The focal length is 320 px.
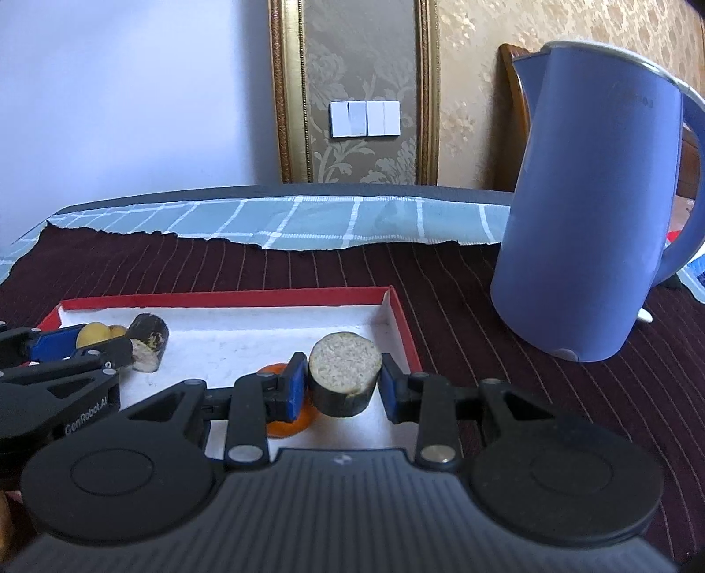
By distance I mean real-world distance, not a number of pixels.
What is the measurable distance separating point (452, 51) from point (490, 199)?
0.544 meters

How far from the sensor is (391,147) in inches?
30.54

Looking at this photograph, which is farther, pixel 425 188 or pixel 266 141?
pixel 266 141

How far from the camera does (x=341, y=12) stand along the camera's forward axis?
582 millimetres

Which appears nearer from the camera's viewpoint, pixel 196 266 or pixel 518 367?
pixel 518 367

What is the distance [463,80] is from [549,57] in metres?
0.738

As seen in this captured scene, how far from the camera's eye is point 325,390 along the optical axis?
0.388ft

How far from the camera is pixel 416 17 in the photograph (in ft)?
1.974

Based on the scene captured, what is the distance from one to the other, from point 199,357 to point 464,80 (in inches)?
35.93

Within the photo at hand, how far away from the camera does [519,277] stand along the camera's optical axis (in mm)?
230

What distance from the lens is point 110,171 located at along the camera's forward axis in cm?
75.8

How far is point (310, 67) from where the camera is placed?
0.644 metres

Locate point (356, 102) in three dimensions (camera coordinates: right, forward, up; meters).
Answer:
(0.033, 0.697, 0.417)

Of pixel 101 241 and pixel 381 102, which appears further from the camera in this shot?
pixel 381 102

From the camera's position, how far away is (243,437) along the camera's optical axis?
2.46 inches

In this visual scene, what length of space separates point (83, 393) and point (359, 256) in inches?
10.95

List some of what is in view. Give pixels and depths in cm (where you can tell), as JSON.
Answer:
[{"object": "orange", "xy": [285, 428]}, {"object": "blue electric kettle", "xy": [586, 212], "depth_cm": 16.6}, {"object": "dark striped cloth", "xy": [463, 287], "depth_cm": 28.9}, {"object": "checked teal cloth", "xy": [309, 225], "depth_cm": 41.4}]

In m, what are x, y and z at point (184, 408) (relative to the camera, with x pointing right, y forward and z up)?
(-0.039, 0.070, -0.032)
